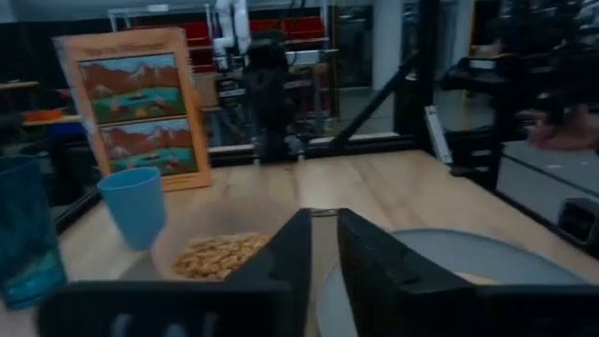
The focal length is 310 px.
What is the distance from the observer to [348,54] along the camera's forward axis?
500.8cm

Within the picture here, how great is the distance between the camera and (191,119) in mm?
612

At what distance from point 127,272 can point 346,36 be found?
513.7 centimetres

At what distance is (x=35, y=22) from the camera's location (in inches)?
160.90

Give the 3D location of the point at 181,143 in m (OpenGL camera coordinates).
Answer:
(-0.240, 0.051, -0.628)

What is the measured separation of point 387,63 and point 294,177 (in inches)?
193.24

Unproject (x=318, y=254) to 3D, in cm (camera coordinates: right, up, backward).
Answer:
(2.5, -11.3, -40.3)

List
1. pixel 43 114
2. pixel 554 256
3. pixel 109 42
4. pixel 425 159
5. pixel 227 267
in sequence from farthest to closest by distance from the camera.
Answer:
pixel 43 114, pixel 425 159, pixel 109 42, pixel 554 256, pixel 227 267

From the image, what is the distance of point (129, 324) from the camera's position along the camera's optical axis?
0.035 metres

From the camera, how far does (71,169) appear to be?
2.733 meters

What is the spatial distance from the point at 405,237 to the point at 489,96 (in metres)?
0.620

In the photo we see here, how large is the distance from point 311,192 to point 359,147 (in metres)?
0.264

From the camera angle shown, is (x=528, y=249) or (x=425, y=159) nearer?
(x=528, y=249)

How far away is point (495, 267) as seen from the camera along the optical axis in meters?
0.349

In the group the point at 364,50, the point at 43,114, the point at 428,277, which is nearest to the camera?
the point at 428,277

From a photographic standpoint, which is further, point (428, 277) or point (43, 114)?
point (43, 114)

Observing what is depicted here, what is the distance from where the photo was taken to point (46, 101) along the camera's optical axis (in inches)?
125.36

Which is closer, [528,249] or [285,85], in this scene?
[528,249]

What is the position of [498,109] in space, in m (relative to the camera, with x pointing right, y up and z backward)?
(0.529, 0.158, -0.810)

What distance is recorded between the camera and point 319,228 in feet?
1.518

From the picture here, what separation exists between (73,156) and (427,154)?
300.2 centimetres

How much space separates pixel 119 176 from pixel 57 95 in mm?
3463

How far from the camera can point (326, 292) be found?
1.064ft
